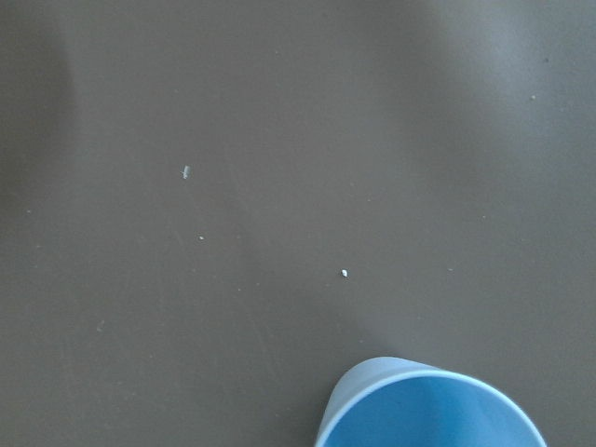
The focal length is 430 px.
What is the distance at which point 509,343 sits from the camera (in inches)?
8.37

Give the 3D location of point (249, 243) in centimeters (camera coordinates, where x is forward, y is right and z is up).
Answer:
(22.3, -2.5, -0.9)

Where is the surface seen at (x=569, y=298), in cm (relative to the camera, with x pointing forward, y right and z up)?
(21.5, 13.5, -3.6)

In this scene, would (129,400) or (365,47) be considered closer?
(129,400)

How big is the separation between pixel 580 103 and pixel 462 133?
0.213 feet

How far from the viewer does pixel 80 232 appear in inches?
8.93

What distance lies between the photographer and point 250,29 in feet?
0.785

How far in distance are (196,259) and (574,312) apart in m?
0.191

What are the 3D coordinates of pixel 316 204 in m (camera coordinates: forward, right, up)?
(0.225, 0.009, 0.011)

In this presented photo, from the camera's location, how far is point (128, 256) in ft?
0.736

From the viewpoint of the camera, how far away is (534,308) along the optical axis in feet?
0.704

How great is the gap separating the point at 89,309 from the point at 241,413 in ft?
0.305

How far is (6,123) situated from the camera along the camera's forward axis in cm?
23.6

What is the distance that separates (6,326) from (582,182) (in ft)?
1.000

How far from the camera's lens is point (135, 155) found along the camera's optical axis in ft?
0.760

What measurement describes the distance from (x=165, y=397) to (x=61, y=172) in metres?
0.130

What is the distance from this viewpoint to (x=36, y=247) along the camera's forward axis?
226 mm

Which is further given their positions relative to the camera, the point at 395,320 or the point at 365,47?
the point at 365,47

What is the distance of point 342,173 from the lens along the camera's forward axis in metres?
0.227

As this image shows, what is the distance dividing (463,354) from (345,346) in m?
0.057
